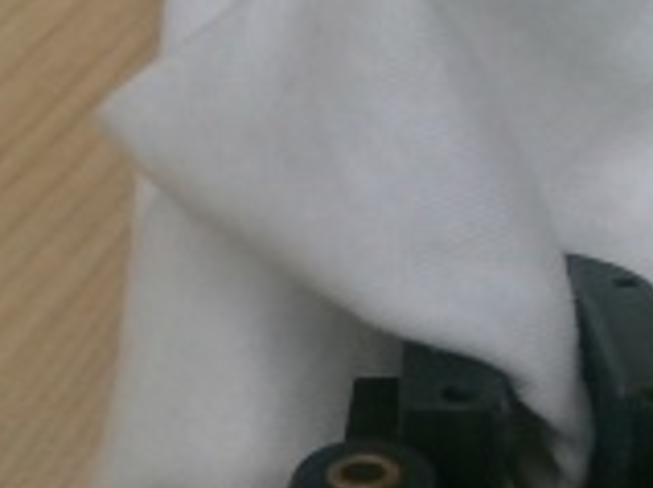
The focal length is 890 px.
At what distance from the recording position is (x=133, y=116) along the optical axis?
0.343 ft

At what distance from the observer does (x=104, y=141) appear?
14.1 centimetres

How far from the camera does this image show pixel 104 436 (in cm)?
12.3

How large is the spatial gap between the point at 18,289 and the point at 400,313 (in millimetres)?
70

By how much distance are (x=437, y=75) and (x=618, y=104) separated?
2.9cm

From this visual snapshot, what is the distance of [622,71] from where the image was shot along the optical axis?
0.107 m

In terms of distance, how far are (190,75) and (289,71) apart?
12mm

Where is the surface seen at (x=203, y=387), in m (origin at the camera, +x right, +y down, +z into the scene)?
(-0.013, 0.015, 0.097)

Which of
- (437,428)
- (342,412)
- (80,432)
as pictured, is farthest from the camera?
(80,432)

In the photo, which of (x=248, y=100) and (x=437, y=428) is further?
(x=248, y=100)

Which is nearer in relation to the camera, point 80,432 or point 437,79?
point 437,79

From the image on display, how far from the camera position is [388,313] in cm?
8.8

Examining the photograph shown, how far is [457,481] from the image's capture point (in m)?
0.075

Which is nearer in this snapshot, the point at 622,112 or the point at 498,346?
the point at 498,346

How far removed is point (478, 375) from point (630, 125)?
0.143 feet

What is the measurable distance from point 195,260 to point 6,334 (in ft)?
0.140

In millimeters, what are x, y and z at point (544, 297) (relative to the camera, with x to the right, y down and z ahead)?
(22, 5, 88)

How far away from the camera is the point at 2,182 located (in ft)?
0.465

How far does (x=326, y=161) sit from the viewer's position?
9.2 centimetres

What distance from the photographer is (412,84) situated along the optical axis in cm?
9.1

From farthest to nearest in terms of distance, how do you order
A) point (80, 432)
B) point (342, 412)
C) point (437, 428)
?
point (80, 432) > point (342, 412) > point (437, 428)

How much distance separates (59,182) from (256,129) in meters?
0.055

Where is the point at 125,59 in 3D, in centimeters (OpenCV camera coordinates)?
(-3.1, -2.9, 14.6)
